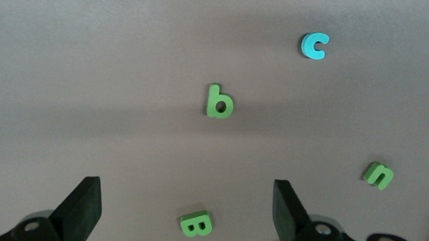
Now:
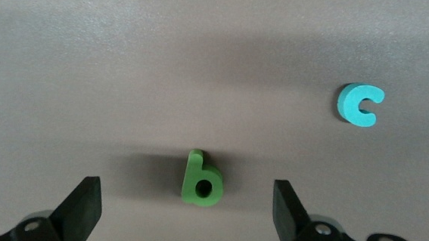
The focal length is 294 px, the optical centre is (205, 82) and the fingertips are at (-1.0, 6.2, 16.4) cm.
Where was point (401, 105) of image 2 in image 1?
[340, 44]
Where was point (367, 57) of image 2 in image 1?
[318, 16]
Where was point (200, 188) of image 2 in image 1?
[219, 106]
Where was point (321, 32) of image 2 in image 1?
[287, 1]
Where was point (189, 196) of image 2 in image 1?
[212, 112]
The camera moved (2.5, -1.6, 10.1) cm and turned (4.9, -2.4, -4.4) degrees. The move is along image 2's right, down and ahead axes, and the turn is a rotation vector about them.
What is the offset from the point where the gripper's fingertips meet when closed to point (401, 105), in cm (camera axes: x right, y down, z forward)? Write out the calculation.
Match in image 1: (340, 44)
Lens distortion: small
With the camera's turn undone = (340, 44) rotated by (-4.9, 2.4, 4.4) degrees = (356, 80)
Disparity in x = 356 - 401 = -45 px
Pixels from centre = 356 - 205 = 151 px
Depth = (focal length · move right - pixels from centre · move ahead) / disparity = (294 · 2.5 - 151 · 10.1) / (-45) = (735 - 1525.1) / (-45) = -790.1 / (-45) = 17.6 cm
Right of the camera = (x - centre x) · depth / focal length = (401 - 205) · 17.6 / 294 = 11.7 cm
Down from the camera = (y - centre y) · depth / focal length = (105 - 82) · 17.6 / 294 = 1.4 cm
Offset = (right, down, depth) - fingertips = (11.7, 1.4, 17.6) - (-1.0, 6.2, 16.4) = (12.7, -4.8, 1.2) cm
Would the fingertips close on that exact spot? no
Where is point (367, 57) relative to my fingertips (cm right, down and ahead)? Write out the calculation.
Match in image 1: (318, 16)
Lens distortion: small
With the camera's turn undone = (318, 16) rotated by (-4.9, 2.4, 4.4) degrees = (334, 50)
Disparity in x = 334 - 367 = -33 px
Pixels from centre = 334 - 205 = 129 px
Depth = (focal length · move right - pixels from centre · move ahead) / disparity = (294 · 2.5 - 129 · 10.1) / (-33) = (735 - 1302.9) / (-33) = -567.9 / (-33) = 17.2 cm
Right of the camera = (x - centre x) · depth / focal length = (367 - 205) · 17.2 / 294 = 9.5 cm
Down from the camera = (y - centre y) · depth / focal length = (57 - 82) · 17.2 / 294 = -1.5 cm
Offset = (right, down, depth) - fingertips = (9.5, -1.5, 17.2) - (-1.0, 6.2, 16.4) = (10.5, -7.7, 0.8) cm
Would the fingertips close on that exact spot? no
